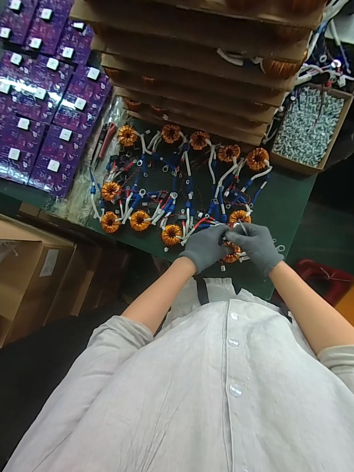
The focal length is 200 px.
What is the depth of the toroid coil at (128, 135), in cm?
60.3
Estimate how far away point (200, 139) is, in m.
0.559
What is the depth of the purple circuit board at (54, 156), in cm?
62.4
